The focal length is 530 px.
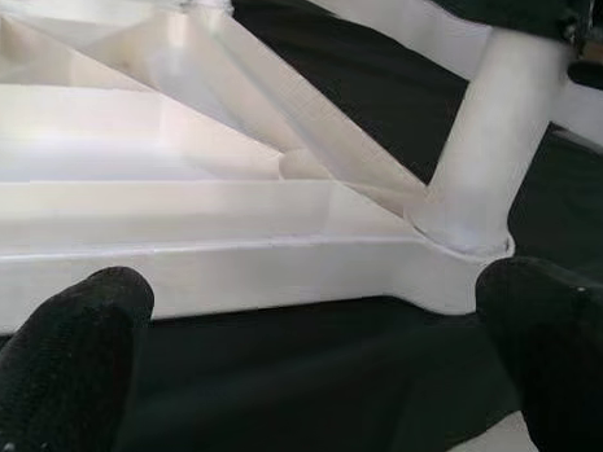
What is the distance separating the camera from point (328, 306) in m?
0.25

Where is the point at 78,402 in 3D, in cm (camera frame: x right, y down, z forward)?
(-2.8, 2.2, 6.5)

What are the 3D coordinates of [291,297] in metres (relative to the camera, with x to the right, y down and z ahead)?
(-0.005, 0.032, 0.239)

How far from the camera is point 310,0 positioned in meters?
0.93

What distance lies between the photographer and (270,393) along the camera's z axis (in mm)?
215

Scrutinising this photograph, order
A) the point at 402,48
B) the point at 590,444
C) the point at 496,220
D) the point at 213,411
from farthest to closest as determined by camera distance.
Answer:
1. the point at 402,48
2. the point at 496,220
3. the point at 213,411
4. the point at 590,444

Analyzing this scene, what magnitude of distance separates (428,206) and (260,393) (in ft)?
0.40

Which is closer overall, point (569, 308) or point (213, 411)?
point (569, 308)

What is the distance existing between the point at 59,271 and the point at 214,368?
0.230ft

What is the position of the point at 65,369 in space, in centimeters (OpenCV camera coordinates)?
(-3.0, 1.8, 6.5)

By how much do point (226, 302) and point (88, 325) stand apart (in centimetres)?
15.3

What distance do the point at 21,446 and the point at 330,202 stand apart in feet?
0.70

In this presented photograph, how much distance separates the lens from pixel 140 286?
9.5cm

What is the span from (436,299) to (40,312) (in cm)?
21.4

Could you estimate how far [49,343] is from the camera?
0.07m

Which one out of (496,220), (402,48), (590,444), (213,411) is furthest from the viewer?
(402,48)

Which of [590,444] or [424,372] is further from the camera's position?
[424,372]

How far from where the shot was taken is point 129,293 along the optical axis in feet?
0.29

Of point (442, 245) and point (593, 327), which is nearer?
point (593, 327)

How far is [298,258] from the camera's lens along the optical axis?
229 millimetres

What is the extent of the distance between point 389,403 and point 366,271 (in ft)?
0.22

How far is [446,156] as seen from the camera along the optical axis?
25.4cm

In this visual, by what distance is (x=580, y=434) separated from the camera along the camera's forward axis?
73mm
